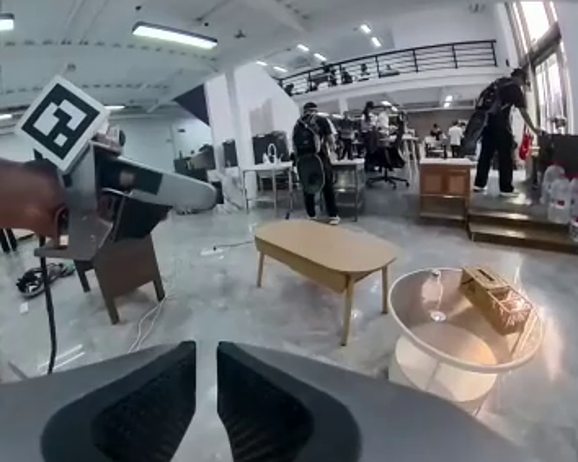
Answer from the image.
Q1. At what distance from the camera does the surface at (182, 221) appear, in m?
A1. 4.15

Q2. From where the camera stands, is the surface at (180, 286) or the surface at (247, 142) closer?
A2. surface at (180, 286)

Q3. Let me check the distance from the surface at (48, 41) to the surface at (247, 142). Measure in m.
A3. 3.76

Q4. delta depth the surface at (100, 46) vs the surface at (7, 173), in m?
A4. 2.21

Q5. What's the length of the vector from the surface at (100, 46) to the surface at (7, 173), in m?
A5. 4.14

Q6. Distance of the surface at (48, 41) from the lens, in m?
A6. 1.66

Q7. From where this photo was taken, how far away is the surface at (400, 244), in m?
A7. 2.74

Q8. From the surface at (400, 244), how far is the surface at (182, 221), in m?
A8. 3.44

